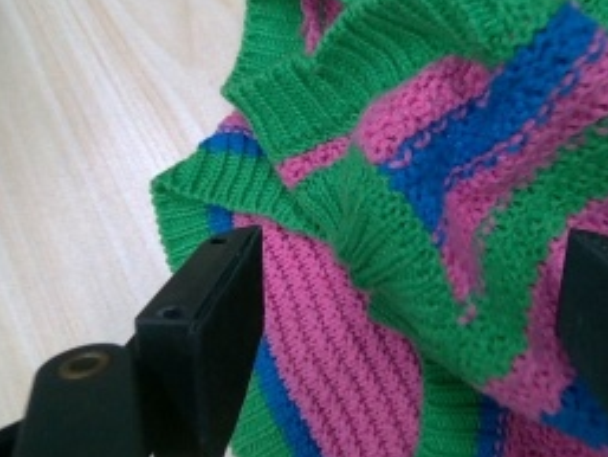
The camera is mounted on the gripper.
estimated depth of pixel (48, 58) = 196 mm.
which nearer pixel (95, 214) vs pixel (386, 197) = Pixel (386, 197).
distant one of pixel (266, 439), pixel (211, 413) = Pixel (266, 439).
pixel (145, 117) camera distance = 181 mm.
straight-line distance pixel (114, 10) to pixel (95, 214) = 73 mm.
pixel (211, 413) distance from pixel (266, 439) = 86 mm.
